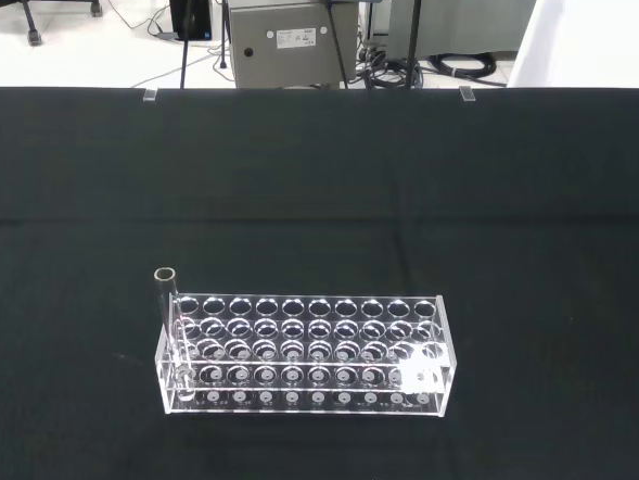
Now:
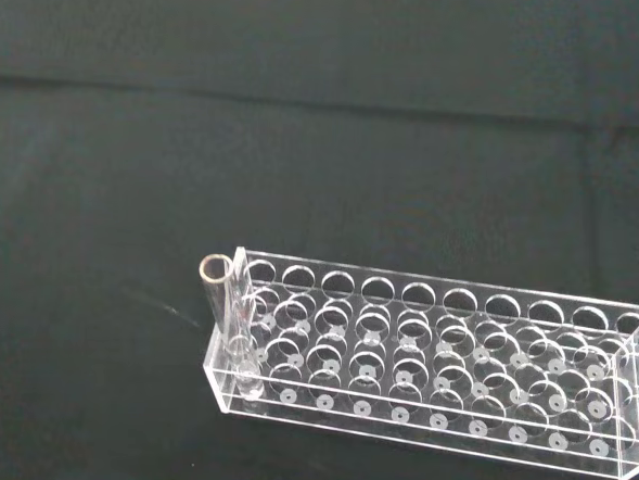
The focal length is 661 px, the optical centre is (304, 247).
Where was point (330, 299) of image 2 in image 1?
[236, 315]
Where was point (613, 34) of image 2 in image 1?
[409, 165]
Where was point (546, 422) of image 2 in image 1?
[385, 381]
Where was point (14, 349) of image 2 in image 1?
[4, 394]
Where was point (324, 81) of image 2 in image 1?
[218, 207]
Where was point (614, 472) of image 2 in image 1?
[434, 410]
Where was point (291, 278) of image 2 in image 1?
[209, 306]
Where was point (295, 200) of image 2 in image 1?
[205, 279]
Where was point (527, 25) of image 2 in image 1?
[353, 164]
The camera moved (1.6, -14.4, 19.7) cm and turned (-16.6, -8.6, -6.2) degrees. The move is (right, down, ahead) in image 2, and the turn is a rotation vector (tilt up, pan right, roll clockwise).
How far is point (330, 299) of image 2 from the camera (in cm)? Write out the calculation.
Match in image 1: (236, 315)
Lens distortion: small
Without the rotation = (236, 315) rotated by (16.6, 8.6, 6.2) degrees = (339, 119)
Parallax in y = 119 - 299 = -180 px
Pixels from centre = 119 - 247 = -128 px
Depth = (focal length * move down - pixels from centre * move ahead) / parallax = (661 * (-14.4) - (-128) * 19.7) / (-180) = (-9518.4 - (-2521.6)) / (-180) = -6996.8 / (-180) = 38.9 cm
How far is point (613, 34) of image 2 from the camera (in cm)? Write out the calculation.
Match in image 1: (409, 165)
Lens distortion: small
Without the rotation = (409, 165) rotated by (16.6, 8.6, 6.2) degrees = (549, -31)
Parallax in y = -31 - 34 = -65 px
Pixels from centre = -31 - 247 = -278 px
Depth = (focal length * move down - pixels from centre * move ahead) / parallax = (661 * (-14.4) - (-278) * 19.7) / (-65) = (-9518.4 - (-5476.6)) / (-65) = -4041.8 / (-65) = 62.2 cm
